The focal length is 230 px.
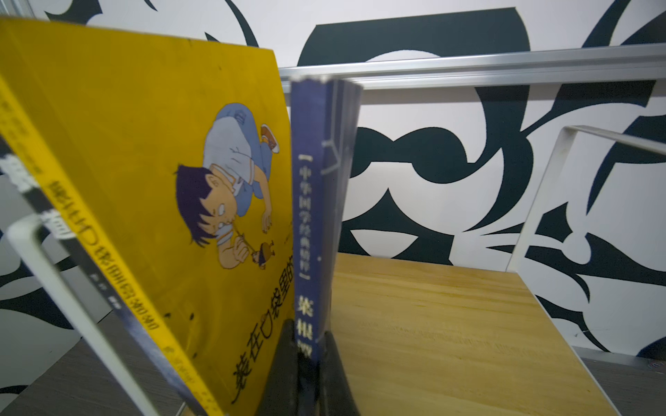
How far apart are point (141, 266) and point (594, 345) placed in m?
0.687

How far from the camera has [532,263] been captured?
1.285ft

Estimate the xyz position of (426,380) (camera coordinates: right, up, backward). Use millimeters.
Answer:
(81, -121, -177)

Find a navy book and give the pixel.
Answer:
(310, 202)

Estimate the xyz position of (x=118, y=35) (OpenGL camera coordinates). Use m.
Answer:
(-0.071, 0.057, -0.082)

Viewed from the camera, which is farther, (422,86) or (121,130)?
(422,86)

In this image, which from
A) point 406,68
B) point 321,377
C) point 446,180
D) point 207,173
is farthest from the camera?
point 446,180

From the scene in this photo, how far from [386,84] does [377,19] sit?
0.239 feet

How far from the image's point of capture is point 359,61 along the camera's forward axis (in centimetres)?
31.4

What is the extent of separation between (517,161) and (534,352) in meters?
0.246

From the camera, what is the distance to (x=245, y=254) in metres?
0.137

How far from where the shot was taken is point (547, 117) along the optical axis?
0.302 meters

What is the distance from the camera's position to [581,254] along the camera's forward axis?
1.204 feet

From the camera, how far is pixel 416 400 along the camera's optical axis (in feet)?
0.546

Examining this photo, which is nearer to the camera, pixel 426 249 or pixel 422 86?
pixel 422 86

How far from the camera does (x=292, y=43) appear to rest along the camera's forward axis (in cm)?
32.0

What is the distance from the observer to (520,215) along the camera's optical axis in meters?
0.362

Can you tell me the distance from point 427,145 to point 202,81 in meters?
0.323
